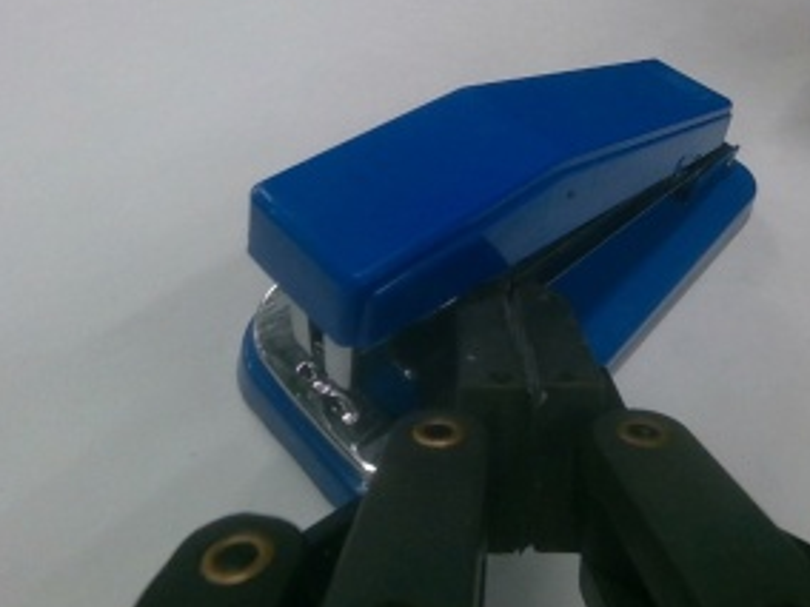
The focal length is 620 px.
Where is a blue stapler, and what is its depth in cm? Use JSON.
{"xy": [560, 180], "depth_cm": 8.5}
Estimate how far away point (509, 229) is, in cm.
7.9
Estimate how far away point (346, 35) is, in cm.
20.3
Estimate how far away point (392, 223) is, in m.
0.079
